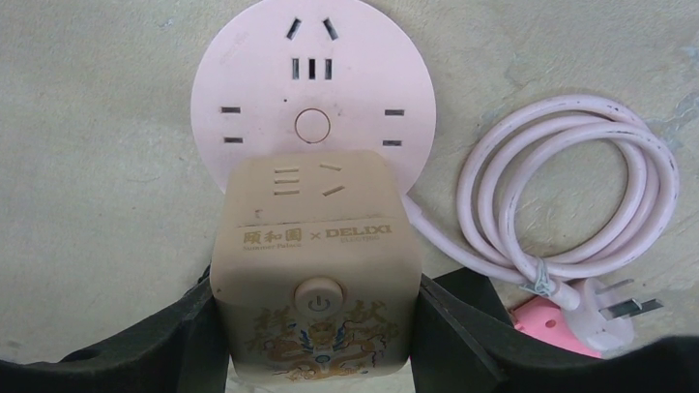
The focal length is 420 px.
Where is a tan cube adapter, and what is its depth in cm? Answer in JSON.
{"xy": [317, 263], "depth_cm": 10.6}
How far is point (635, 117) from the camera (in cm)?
18.8
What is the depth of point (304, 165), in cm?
14.1
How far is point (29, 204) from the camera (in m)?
0.225
